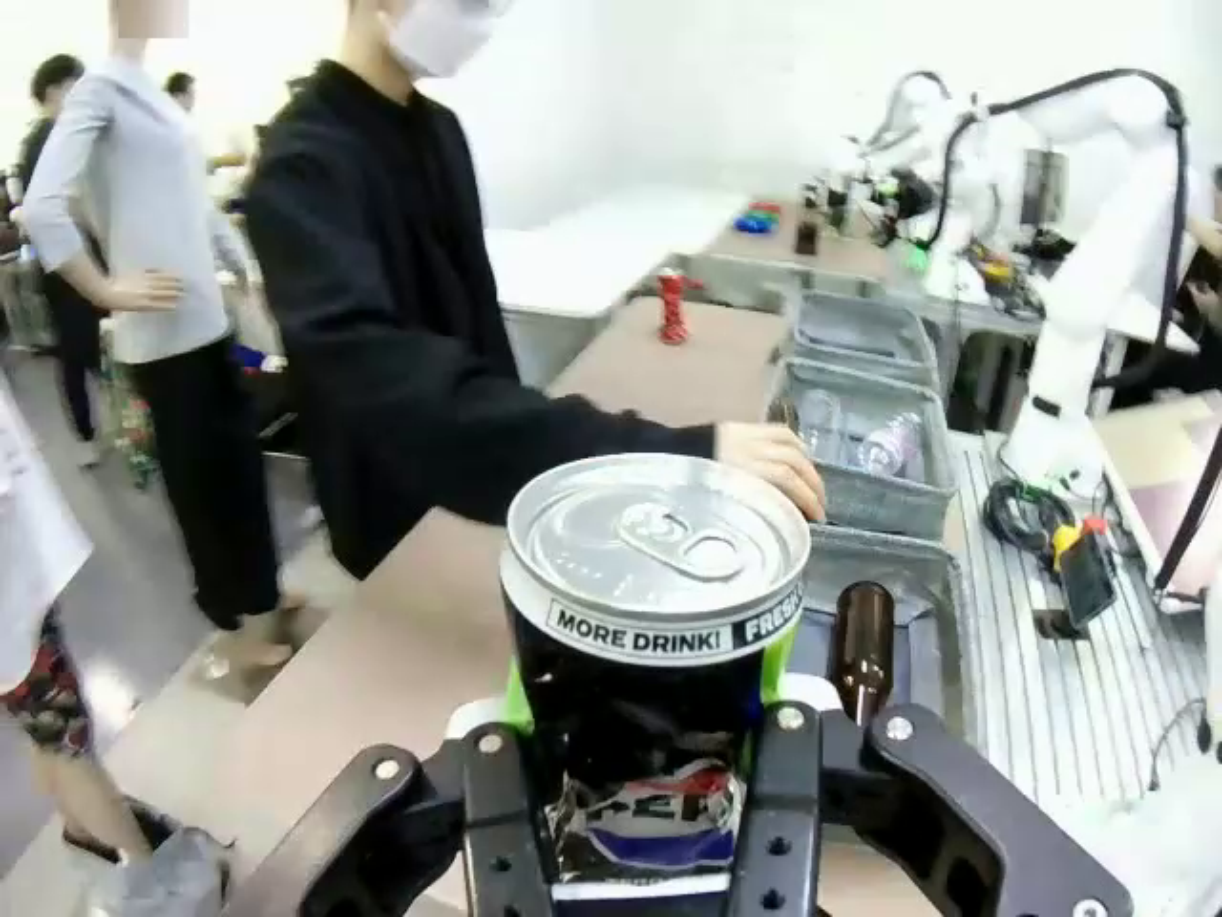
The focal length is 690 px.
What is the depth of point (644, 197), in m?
2.856
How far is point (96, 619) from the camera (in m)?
1.603
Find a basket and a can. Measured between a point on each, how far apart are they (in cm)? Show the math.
Basket: pixel (905, 505), depth ≈ 64.8 cm
Can: pixel (652, 568), depth ≈ 11.4 cm
Offset in the image plane ≈ 28.6 cm
Depth offset = 64.8 - 11.4 = 53.4 cm
Total distance = sqrt(offset in the image plane^2 + depth offset^2) = sqrt(28.6^2 + 53.4^2) = 60.6 cm
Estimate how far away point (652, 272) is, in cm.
164.9
